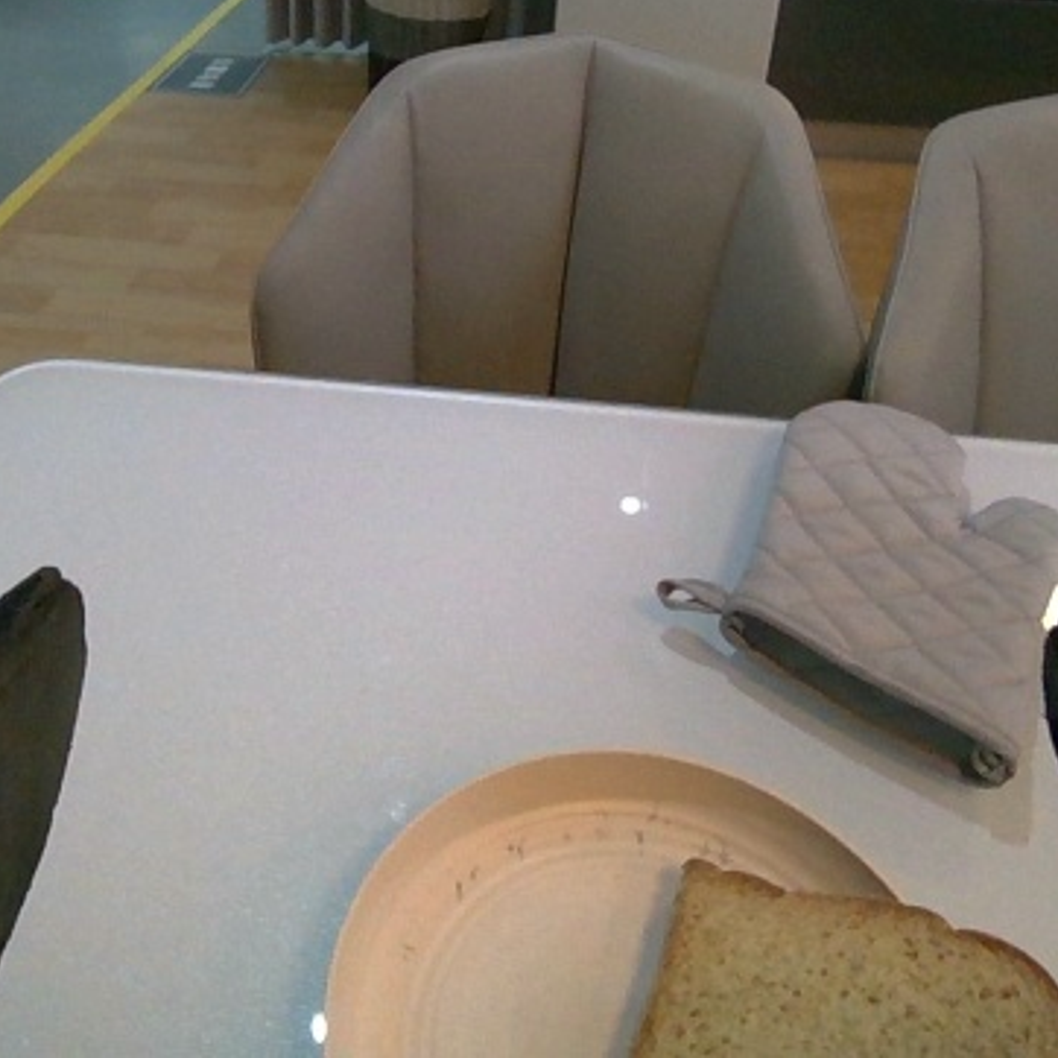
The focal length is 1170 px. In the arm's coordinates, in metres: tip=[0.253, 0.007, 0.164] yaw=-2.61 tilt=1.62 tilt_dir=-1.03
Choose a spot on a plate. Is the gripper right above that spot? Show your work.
Plate: at (512, 913)
Spot straight below the gripper: below the picture
Gap right in the picture ≈ 0.025 m
Gap up in the picture ≈ 0.226 m
Picture right, in the arm's axes = (cos(yaw), sin(yaw)) = (cos(-2.61), sin(-2.61)) = (-0.862, -0.507)
Picture up, in the arm's axes = (-sin(yaw), cos(yaw)) = (0.507, -0.862)
Move = gap right · picture right + gap up · picture up = 0.025 · (-0.862, -0.507) + 0.226 · (0.507, -0.862) = (0.093, -0.207) m
Goal = tip + move = (0.253, 0.007) + (0.093, -0.207) = (0.346, -0.200) m
Distance to move = √(0.093² + (-0.207)²) = 0.227 m
Lined up (within 0.02 m)? 0.227 ≥ 0.02, so no
